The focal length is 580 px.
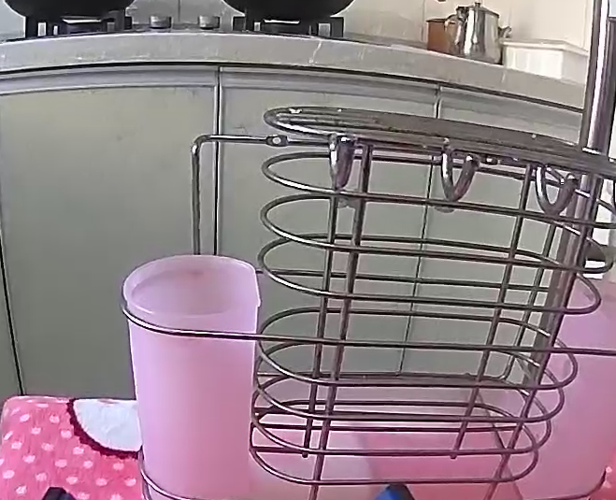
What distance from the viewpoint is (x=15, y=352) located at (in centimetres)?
101.0

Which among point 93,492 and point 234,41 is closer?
point 93,492

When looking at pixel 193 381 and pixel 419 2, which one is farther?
pixel 419 2

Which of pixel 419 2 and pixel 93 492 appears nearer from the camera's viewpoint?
pixel 93 492

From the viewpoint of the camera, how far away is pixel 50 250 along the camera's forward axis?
0.96 metres

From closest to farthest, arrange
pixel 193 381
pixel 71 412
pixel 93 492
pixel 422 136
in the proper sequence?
1. pixel 422 136
2. pixel 193 381
3. pixel 93 492
4. pixel 71 412

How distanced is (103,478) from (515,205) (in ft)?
3.27

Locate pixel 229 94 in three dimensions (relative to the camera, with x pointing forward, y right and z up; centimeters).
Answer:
(94.7, -12.6, 26.5)

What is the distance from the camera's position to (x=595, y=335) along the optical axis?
25.0 cm

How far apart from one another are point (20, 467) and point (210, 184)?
717 mm

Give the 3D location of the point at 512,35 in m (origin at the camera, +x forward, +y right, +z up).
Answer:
(1.403, 0.552, 0.586)

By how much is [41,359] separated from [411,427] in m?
0.90

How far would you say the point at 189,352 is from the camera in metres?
0.22

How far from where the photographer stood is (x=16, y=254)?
0.95 m

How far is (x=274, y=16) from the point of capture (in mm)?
1164

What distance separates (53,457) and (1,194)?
0.72 m

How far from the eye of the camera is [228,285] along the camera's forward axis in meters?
0.25

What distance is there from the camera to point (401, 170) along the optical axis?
105.5 cm

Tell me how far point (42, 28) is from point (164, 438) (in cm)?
111.9

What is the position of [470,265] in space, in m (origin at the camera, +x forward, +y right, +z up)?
(1.148, 0.332, -0.025)

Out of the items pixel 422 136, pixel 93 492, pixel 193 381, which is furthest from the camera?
pixel 93 492

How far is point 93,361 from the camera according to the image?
3.455 ft

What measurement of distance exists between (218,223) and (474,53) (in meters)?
0.73
